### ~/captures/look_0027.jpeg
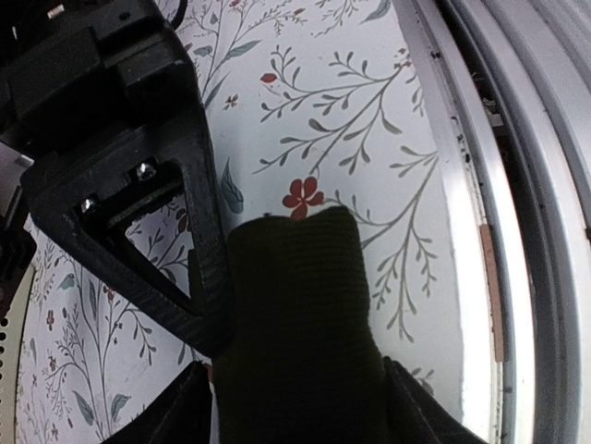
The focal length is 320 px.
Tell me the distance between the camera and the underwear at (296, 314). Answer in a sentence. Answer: The camera sees the underwear at (296, 314) at a depth of 9.9 centimeters.
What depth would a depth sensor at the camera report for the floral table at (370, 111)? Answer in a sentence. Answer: The z-distance from the camera to the floral table at (370, 111) is 13.1 centimeters.
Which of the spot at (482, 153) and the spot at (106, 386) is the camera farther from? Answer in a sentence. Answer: In terms of distance to the camera, between the spot at (482, 153) and the spot at (106, 386) the larger belongs to the spot at (106, 386).
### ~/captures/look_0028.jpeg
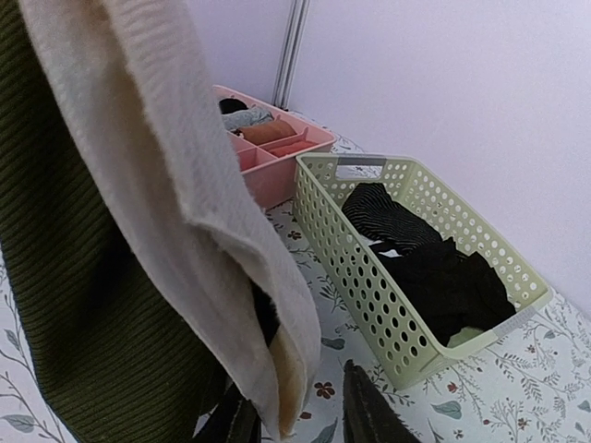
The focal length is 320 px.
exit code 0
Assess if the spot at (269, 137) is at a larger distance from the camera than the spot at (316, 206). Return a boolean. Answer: true
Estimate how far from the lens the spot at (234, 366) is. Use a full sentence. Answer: The distance between the camera and the spot at (234, 366) comes out to 6.9 centimeters.
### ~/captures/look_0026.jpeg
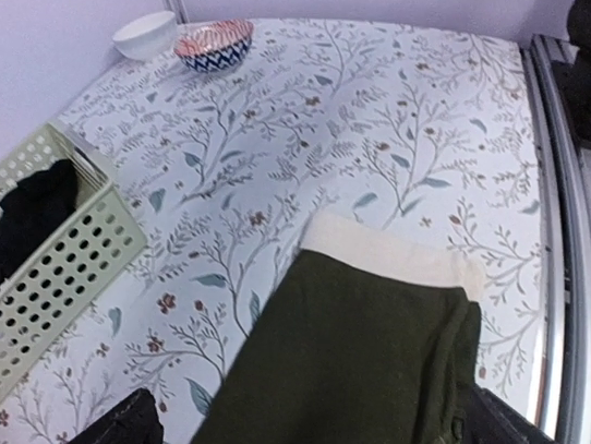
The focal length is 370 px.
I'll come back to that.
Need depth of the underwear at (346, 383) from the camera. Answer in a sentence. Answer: The underwear at (346, 383) has a depth from the camera of 21.5 centimeters.
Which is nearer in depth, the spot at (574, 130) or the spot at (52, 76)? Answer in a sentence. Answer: Comparing the spot at (574, 130) with the spot at (52, 76), the nearer to the camera is the spot at (574, 130).
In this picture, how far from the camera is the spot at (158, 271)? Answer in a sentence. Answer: Looking through the camera, the spot at (158, 271) is about 30.1 centimeters away.
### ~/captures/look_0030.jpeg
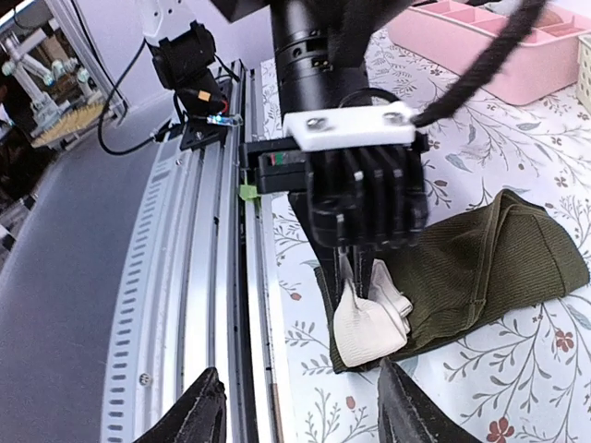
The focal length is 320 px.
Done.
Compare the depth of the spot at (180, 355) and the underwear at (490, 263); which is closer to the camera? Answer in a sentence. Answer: Between the spot at (180, 355) and the underwear at (490, 263), the one that comes first in depth is the underwear at (490, 263).
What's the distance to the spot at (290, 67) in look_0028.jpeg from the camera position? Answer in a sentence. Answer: The depth of the spot at (290, 67) in look_0028.jpeg is 76.5 centimeters.
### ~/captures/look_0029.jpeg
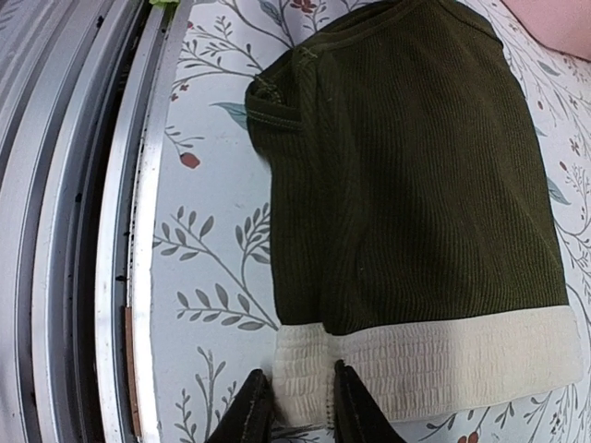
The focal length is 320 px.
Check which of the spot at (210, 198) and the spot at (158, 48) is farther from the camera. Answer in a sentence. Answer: Ranking the spot at (210, 198) and the spot at (158, 48) by depth, the farther comes out as the spot at (158, 48).
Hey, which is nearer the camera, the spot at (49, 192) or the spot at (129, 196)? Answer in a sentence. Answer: Of the spot at (49, 192) and the spot at (129, 196), the shallower in depth is the spot at (49, 192).
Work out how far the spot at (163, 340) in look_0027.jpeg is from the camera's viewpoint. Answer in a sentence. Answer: The scene depth at the spot at (163, 340) in look_0027.jpeg is 13.8 centimeters.
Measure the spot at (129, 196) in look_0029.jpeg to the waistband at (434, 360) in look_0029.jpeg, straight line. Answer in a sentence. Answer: Going straight from the spot at (129, 196) in look_0029.jpeg to the waistband at (434, 360) in look_0029.jpeg covers 14.5 centimeters.
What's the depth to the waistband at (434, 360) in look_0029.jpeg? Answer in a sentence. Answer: Looking through the camera, the waistband at (434, 360) in look_0029.jpeg is about 9.9 centimeters away.
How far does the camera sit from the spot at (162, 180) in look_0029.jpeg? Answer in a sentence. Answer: Seen from the camera, the spot at (162, 180) in look_0029.jpeg lies at a depth of 11.3 centimeters.
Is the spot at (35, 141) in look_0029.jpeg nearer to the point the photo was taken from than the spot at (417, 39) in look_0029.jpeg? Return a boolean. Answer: true
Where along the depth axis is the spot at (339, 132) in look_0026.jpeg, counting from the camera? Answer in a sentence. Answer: The spot at (339, 132) in look_0026.jpeg lies at roughly 37.9 centimeters from the camera.
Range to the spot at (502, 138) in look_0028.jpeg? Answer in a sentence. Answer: The spot at (502, 138) in look_0028.jpeg lies at roughly 43.9 centimeters from the camera.
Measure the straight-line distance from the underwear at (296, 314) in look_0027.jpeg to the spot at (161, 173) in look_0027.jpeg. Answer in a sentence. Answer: The underwear at (296, 314) in look_0027.jpeg and the spot at (161, 173) in look_0027.jpeg are 6.4 centimeters apart.
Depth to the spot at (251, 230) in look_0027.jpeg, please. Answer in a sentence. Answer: The scene depth at the spot at (251, 230) in look_0027.jpeg is 12.0 centimeters.
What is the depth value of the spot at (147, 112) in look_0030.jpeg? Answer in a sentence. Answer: The spot at (147, 112) in look_0030.jpeg sits 58.4 centimeters from the camera.
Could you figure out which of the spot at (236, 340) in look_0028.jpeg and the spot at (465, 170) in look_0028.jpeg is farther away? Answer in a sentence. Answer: Between the spot at (236, 340) in look_0028.jpeg and the spot at (465, 170) in look_0028.jpeg, the more distant from the lens is the spot at (465, 170) in look_0028.jpeg.
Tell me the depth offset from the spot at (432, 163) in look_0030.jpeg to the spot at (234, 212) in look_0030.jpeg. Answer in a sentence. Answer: The spot at (234, 212) in look_0030.jpeg is more remote from the camera than the spot at (432, 163) in look_0030.jpeg by 4.6 centimeters.
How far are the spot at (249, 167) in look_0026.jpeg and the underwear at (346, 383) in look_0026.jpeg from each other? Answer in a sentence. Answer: Measured in 3D, the distance from the spot at (249, 167) in look_0026.jpeg to the underwear at (346, 383) in look_0026.jpeg is 22.9 centimeters.
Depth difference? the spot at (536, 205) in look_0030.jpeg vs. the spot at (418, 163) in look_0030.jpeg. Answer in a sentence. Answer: From the camera, the spot at (536, 205) in look_0030.jpeg is more distant than the spot at (418, 163) in look_0030.jpeg by 12.8 centimeters.
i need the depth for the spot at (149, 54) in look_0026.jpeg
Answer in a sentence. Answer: The spot at (149, 54) in look_0026.jpeg has a depth from the camera of 58.5 centimeters.
